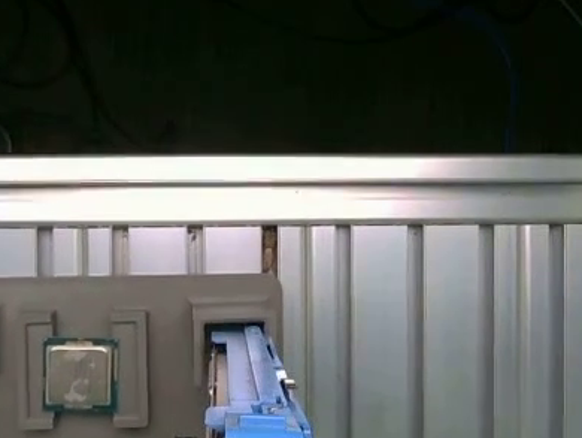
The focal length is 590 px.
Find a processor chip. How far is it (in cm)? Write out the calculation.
Location: (79, 365)
Opposite edges: (45, 374), (115, 374)
Span in pixels = 115 - 45 = 70 px
True span ≈ 3.5 cm
Distance = focal length × true span / span in pixels = 590 × 3.5 / 70 = 29.5 cm
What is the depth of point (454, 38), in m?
1.159
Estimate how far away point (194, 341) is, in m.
0.283
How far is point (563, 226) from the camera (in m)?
0.324
